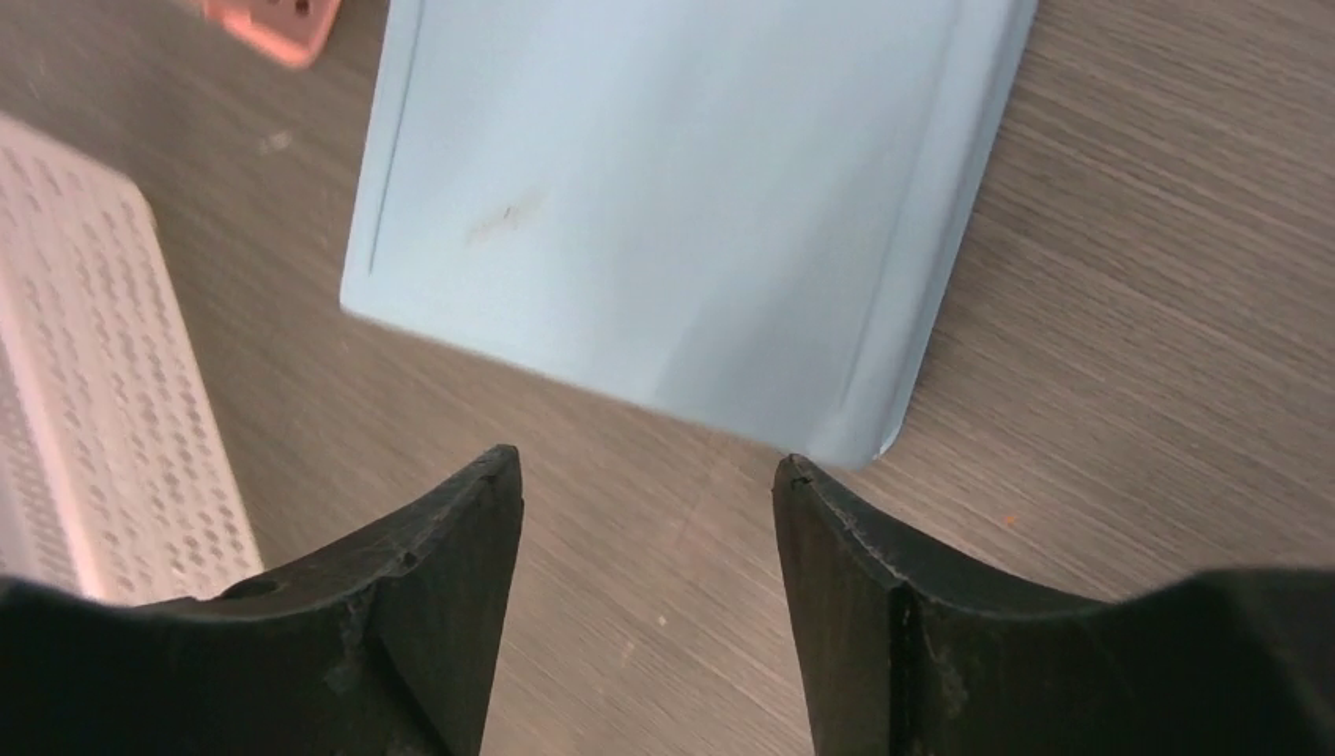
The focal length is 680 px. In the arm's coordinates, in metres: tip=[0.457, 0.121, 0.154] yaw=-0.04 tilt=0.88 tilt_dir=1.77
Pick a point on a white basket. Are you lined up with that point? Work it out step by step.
White basket: pixel (123, 512)
Where the gripper would land, going straight down: (747, 420)
Error right in the image ≈ -0.256 m
Error up in the image ≈ -0.038 m
Image right, in the arm's axes = (cos(yaw), sin(yaw)) = (cos(-0.04), sin(-0.04)) = (0.999, -0.040)
Image up, in the arm's axes = (-sin(yaw), cos(yaw)) = (0.040, 0.999)
Move = error right * image right + error up * image up = -0.256 * (0.999, -0.040) + (-0.038) * (0.040, 0.999) = (-0.257, -0.028) m
Goal = tip + move = (0.457, 0.121) + (-0.257, -0.028) = (0.200, 0.093) m
Length of the move = sqrt((-0.257)^2 + (-0.028)^2) = 0.259 m
Lined up (within 0.02 m)? 0.259 >= 0.02, so no
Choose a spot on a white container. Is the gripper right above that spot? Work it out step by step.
White container: pixel (669, 188)
Where the gripper would land, going straight down: (747, 420)
Error right in the image ≈ -0.010 m
Error up in the image ≈ 0.076 m
Image right, in the arm's axes = (cos(yaw), sin(yaw)) = (cos(-0.04), sin(-0.04)) = (0.999, -0.040)
Image up, in the arm's axes = (-sin(yaw), cos(yaw)) = (0.040, 0.999)
Move = error right * image right + error up * image up = -0.010 * (0.999, -0.040) + 0.076 * (0.040, 0.999) = (-0.007, 0.076) m
Goal = tip + move = (0.457, 0.121) + (-0.007, 0.076) = (0.450, 0.197) m
Length of the move = sqrt((-0.007)^2 + 0.076^2) = 0.076 m
Lined up (within 0.02 m)? 0.076 >= 0.02, so no
